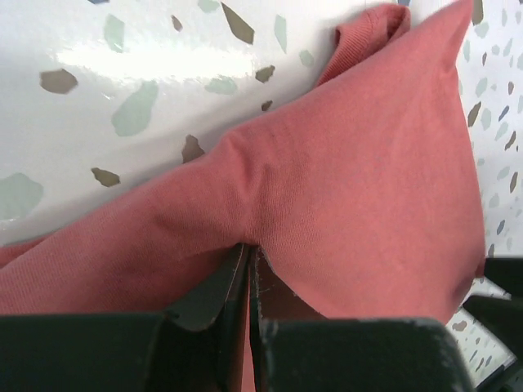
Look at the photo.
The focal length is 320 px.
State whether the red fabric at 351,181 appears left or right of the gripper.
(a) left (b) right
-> (b) right
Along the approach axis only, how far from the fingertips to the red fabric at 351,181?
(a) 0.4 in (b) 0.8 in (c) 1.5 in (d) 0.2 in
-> (c) 1.5 in
